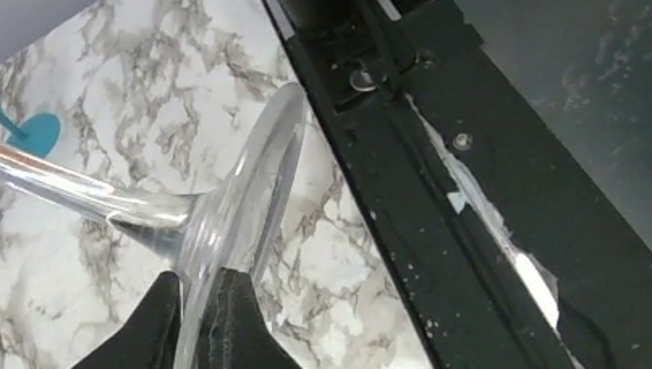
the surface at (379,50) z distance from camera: 52.8 centimetres.
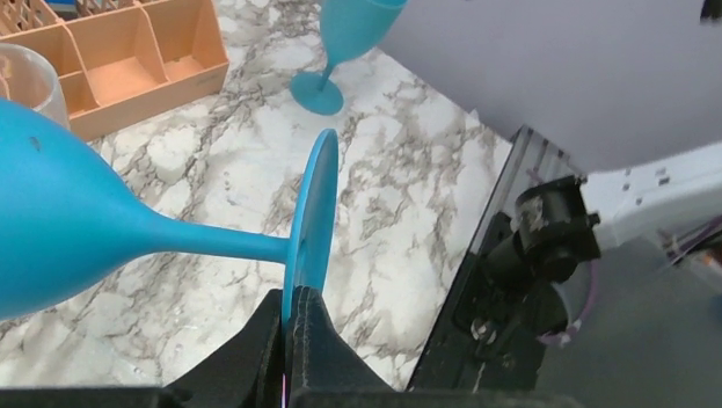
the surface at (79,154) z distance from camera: 14.5 centimetres.
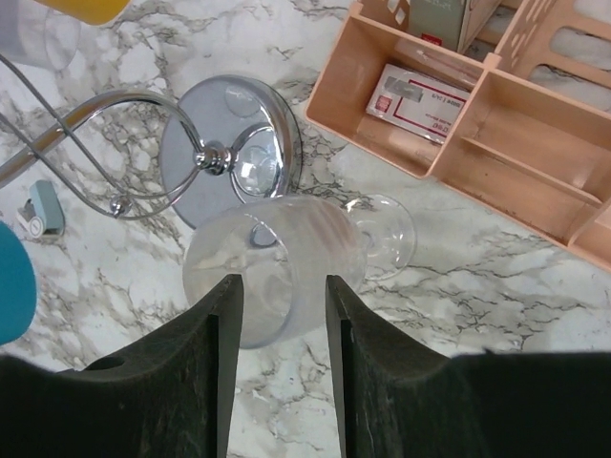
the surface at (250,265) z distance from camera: 17.2 centimetres.
